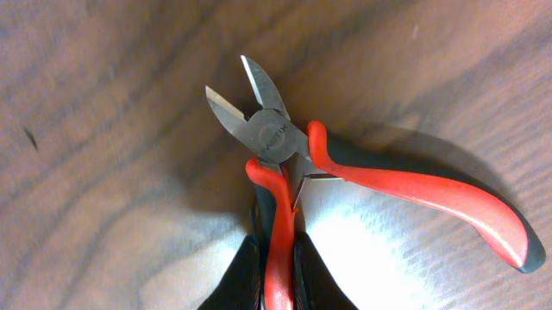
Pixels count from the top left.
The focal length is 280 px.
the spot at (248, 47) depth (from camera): 8 cm
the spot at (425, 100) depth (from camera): 8 cm
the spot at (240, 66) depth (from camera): 8 cm
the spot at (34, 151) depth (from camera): 9 cm
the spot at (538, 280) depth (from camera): 10 cm
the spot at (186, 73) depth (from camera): 8 cm
